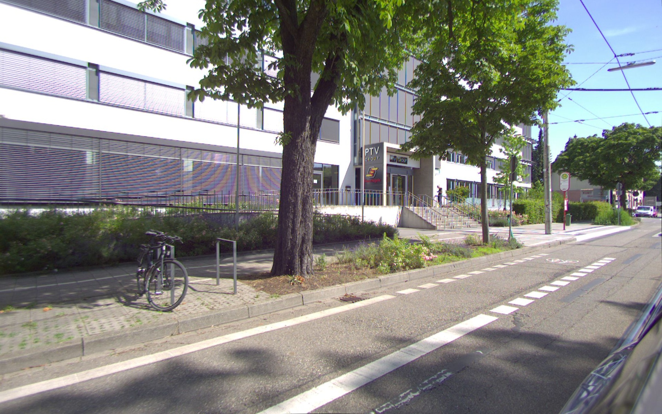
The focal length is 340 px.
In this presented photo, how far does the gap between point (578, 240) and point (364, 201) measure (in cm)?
1050

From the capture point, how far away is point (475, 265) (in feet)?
30.6

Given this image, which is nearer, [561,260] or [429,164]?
[561,260]

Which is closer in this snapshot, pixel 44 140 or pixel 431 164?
pixel 44 140

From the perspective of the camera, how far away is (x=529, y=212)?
1023 inches

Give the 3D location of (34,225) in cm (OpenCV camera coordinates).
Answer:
(-685, 51, 804)

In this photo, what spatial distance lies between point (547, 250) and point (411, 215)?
29.5 feet

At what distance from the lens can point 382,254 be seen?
7.77m

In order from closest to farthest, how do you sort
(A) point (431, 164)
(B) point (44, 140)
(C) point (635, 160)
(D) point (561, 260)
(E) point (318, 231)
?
(D) point (561, 260) → (E) point (318, 231) → (B) point (44, 140) → (A) point (431, 164) → (C) point (635, 160)

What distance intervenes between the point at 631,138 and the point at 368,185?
24228mm

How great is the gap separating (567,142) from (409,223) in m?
27.7

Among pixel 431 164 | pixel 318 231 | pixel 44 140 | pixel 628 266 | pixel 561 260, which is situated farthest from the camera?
pixel 431 164

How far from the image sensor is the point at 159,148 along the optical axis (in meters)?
16.3

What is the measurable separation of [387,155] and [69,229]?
20.0 m

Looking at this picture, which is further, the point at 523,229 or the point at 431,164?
the point at 431,164

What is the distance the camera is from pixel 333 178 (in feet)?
77.6

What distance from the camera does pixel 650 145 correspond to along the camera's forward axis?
30272 millimetres

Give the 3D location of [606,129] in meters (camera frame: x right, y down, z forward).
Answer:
(28.14, -7.08, 34.41)

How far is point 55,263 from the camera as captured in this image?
7.46 m

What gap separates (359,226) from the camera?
14383 mm

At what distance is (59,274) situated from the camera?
704 cm

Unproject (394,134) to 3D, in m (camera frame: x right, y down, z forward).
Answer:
(5.41, -5.23, 27.13)

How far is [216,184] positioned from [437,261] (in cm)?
1268
